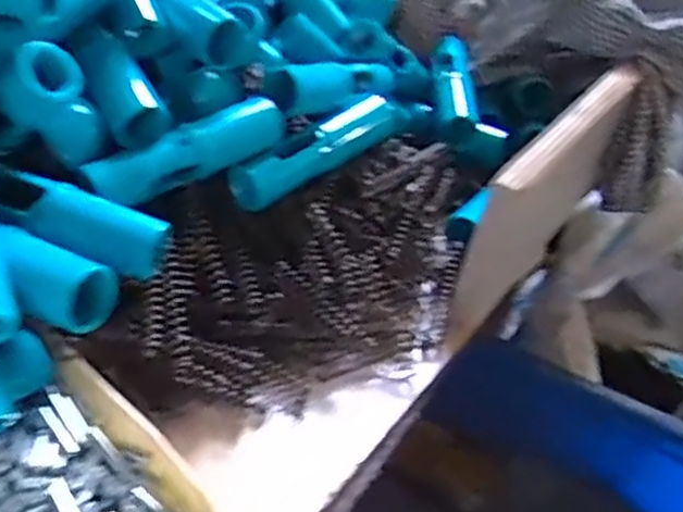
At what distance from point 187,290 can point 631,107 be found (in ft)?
1.27

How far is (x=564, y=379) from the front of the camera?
64.1cm

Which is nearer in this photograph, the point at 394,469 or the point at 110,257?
the point at 110,257

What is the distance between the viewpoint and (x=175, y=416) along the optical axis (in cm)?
39.4

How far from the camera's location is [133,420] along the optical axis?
0.33 meters

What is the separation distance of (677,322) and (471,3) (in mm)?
479

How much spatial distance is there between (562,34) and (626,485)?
0.39 metres

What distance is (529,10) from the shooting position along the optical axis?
616 mm

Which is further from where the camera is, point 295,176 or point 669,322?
point 669,322

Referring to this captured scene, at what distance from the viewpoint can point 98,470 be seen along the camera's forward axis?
1.070ft

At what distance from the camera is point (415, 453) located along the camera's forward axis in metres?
0.72

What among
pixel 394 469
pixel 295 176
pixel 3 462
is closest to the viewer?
pixel 3 462

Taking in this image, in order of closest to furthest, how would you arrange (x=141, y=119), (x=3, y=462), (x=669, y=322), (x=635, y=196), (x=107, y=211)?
(x=3, y=462) < (x=107, y=211) < (x=141, y=119) < (x=635, y=196) < (x=669, y=322)

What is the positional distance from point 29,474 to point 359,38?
1.197 ft

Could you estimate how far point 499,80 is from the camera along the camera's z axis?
0.64 meters

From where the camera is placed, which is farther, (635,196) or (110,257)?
(635,196)

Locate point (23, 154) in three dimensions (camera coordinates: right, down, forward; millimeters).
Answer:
(-167, -53, 381)

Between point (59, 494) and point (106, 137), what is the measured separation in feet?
0.59

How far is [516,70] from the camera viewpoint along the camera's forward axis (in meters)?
0.63

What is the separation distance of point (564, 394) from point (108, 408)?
43.0cm

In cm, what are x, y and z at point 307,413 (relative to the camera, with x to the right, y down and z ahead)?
(-1.9, 8.8, 41.5)

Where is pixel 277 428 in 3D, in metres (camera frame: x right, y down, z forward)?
(-0.035, 0.094, 0.404)

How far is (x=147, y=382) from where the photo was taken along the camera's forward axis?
407mm
